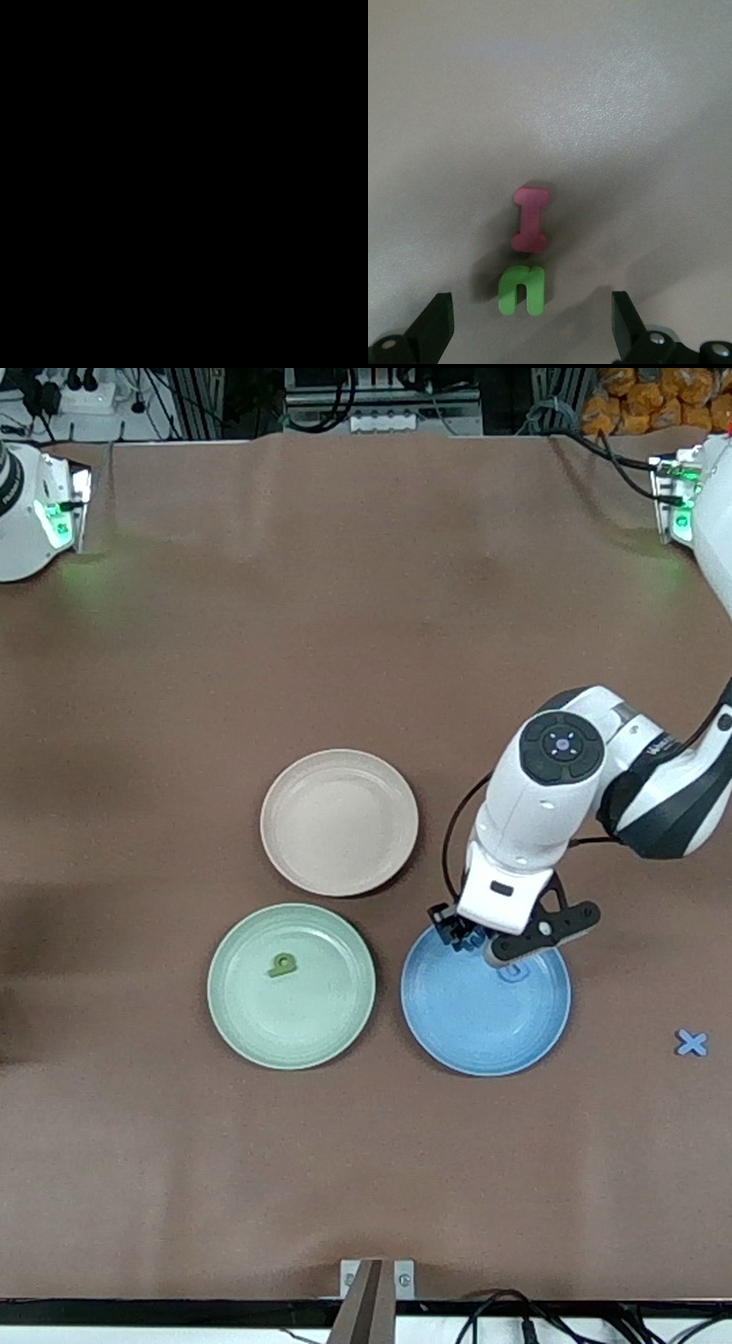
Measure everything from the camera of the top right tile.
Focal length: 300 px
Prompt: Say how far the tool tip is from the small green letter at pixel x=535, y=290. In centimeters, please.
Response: around 1.2 centimeters

